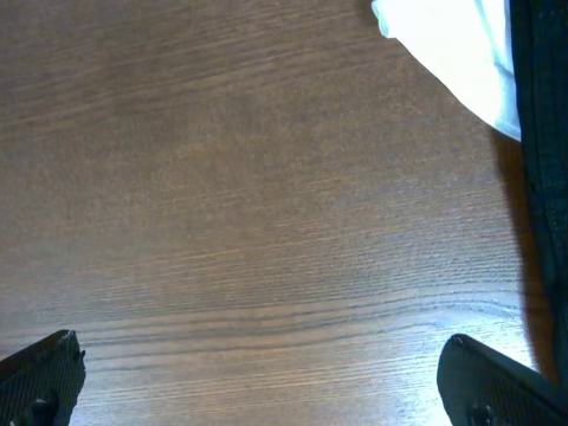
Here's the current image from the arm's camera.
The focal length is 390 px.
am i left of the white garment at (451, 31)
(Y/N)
Y

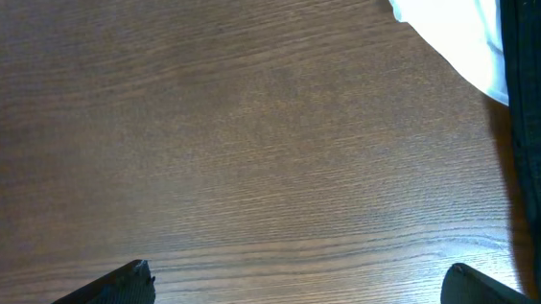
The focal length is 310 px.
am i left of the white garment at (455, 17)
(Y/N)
Y

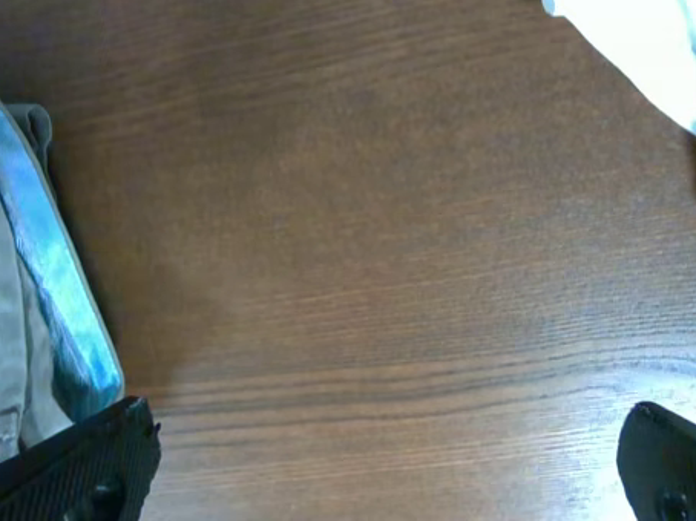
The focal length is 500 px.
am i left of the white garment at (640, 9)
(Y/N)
Y

